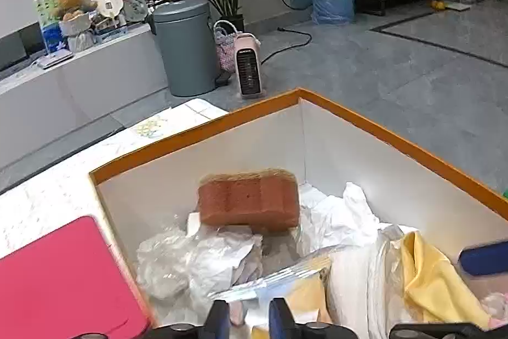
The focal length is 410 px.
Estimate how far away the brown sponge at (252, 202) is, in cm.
28.4
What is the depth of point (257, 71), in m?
1.473
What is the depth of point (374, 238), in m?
0.270
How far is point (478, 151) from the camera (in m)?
1.098
